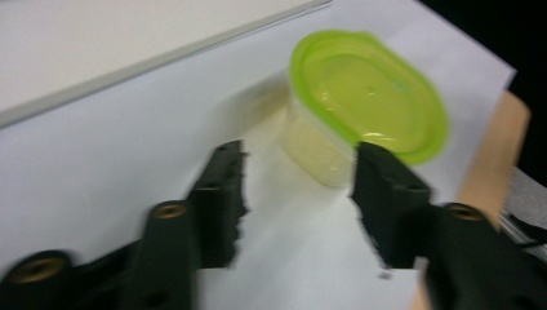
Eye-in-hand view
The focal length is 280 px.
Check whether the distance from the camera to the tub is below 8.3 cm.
No.
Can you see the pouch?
No.
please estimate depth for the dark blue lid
Dark blue lid not found.
